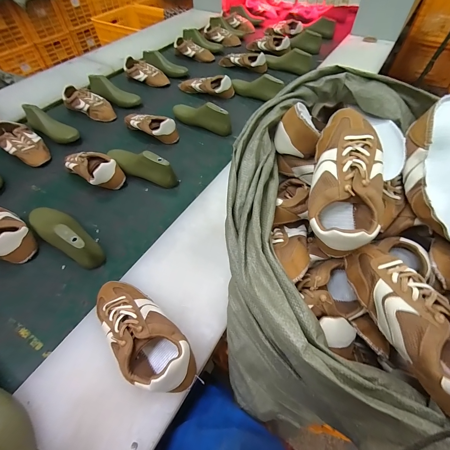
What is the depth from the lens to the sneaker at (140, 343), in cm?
42.7
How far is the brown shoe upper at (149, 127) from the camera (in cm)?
89.2
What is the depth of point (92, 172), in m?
0.708
